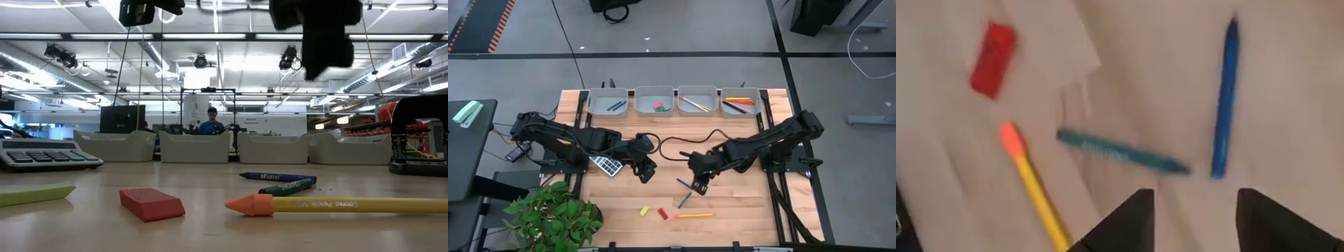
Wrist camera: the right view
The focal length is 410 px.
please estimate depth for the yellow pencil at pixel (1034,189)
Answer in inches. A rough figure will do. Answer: About 11 in.
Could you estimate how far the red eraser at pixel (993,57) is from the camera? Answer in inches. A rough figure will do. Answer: About 11 in.
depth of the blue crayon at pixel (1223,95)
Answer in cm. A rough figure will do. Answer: About 23 cm.
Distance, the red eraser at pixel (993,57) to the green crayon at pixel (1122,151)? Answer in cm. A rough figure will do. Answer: About 11 cm.
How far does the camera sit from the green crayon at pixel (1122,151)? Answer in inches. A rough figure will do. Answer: About 10 in.
